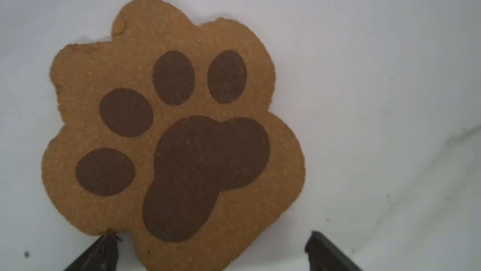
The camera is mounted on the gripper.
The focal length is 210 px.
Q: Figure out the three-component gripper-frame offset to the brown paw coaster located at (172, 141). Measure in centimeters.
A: Left by 1.7 cm, up by 3.6 cm, forward by 2.4 cm
